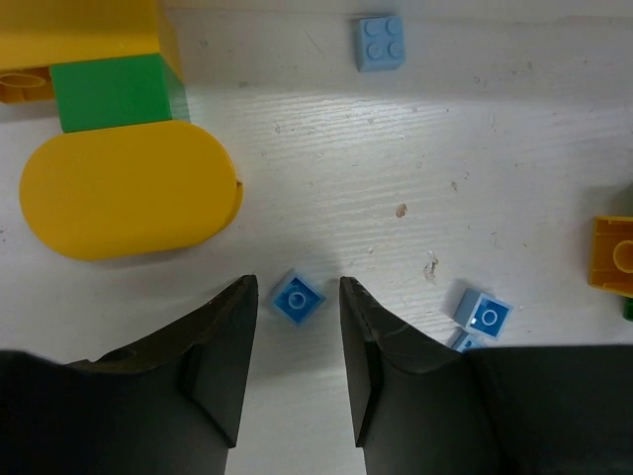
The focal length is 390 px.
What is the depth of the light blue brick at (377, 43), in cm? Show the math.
Real span ≈ 1.8 cm
Endpoints: (354, 46), (404, 41)
Span in the image = √((404 − 354)² + (46 − 41)²) = 50 px
Depth = focal length × real span ÷ span in the image = 390 × 1.8 ÷ 50 = 14.0 cm
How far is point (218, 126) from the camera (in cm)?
14.5
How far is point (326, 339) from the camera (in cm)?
16.0
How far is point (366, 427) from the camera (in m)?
0.084
